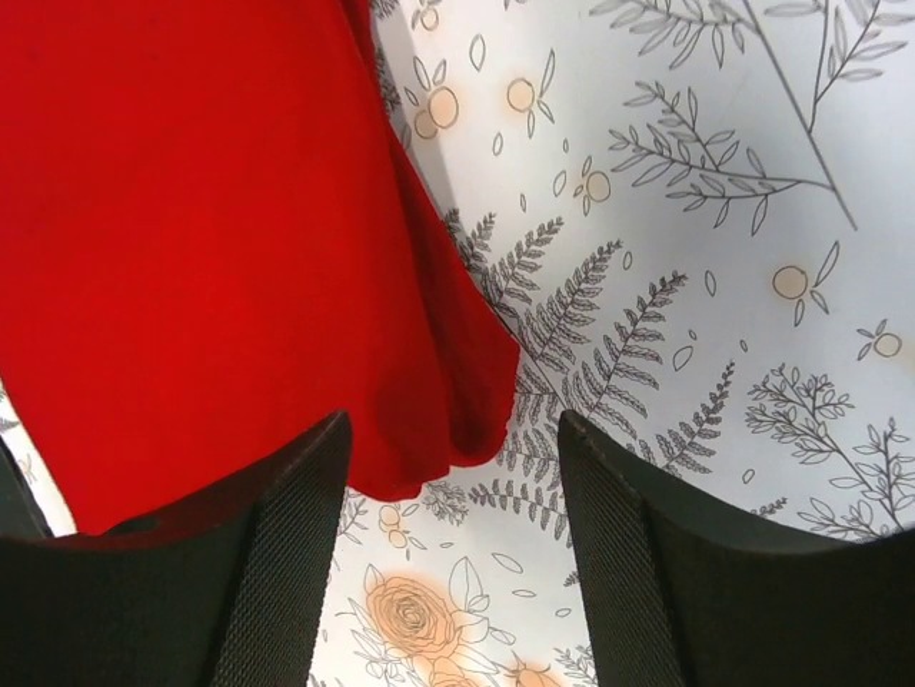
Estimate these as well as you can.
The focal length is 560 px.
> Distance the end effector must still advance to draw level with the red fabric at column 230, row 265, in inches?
About 2.5 inches.
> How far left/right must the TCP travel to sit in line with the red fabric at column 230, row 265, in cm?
7.7 centimetres left to line up with the red fabric at column 230, row 265.
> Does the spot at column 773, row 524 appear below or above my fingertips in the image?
In the image, the spot at column 773, row 524 is below the fingertips.
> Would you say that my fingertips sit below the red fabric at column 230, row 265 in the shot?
Yes.
